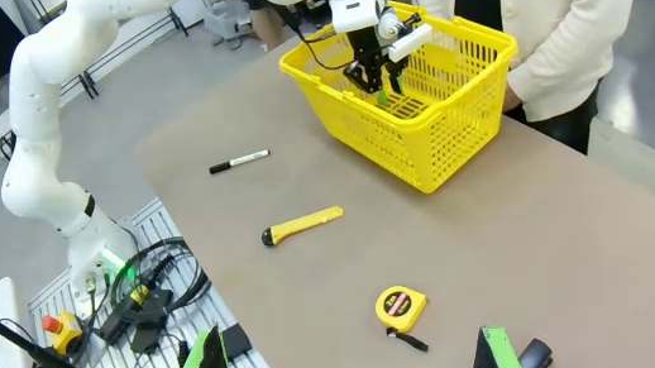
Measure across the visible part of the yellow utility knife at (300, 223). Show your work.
Actual span ≈ 14.1 cm
Edge pixels: (262, 240), (338, 207)
Span in pixels = √((338 - 262)² + (240 - 207)²) = 83 px
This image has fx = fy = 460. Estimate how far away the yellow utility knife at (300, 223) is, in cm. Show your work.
Distance = focal length · actual span / span in pixels = 460 · 14.1 / 83 = 78.1 cm
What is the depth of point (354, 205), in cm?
77.6
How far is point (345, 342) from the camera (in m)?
0.613
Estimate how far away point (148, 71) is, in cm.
369.5
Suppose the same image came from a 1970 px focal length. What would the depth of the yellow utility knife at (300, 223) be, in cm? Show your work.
Distance = focal length · actual span / span in pixels = 1970 · 14.1 / 83 = 334.7 cm
